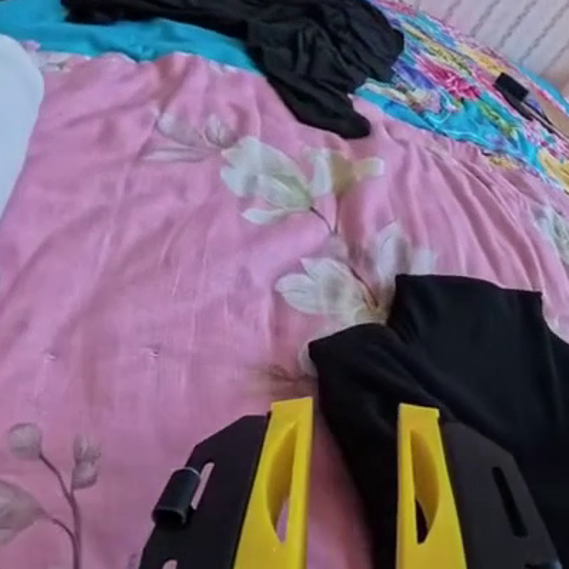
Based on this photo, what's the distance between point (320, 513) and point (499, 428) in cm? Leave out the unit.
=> 16.0
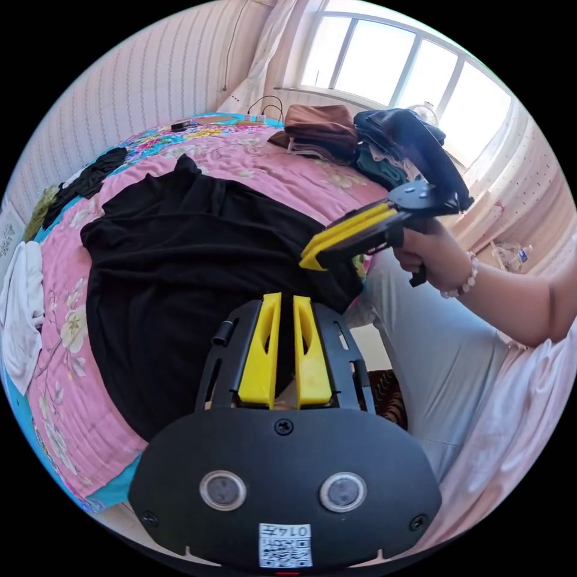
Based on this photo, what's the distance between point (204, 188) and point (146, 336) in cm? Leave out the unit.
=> 29.1
